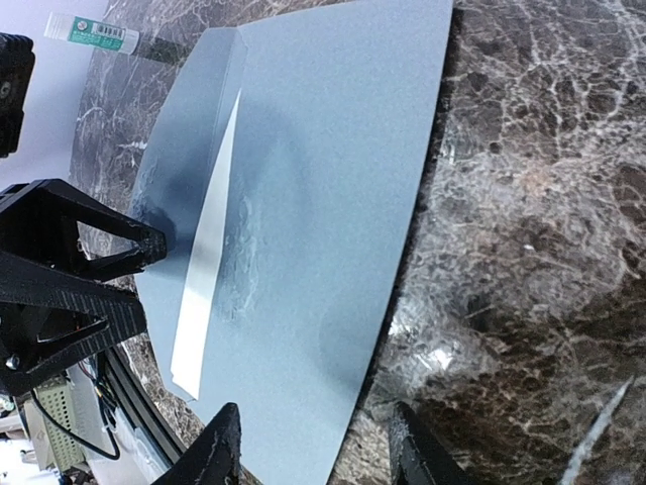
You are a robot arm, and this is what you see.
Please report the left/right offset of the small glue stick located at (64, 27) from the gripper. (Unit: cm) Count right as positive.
-21.0
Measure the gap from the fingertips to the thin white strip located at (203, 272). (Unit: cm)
10.2
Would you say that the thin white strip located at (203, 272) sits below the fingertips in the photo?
no
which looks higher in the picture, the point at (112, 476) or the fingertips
the fingertips
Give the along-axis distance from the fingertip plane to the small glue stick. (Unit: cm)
19.3
